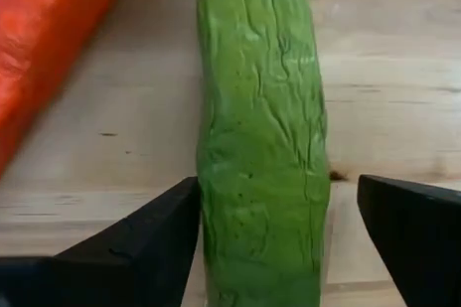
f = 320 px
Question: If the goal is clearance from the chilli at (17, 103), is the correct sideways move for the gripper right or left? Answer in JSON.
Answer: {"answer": "right"}

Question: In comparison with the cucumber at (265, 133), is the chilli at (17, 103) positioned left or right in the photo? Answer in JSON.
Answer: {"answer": "left"}

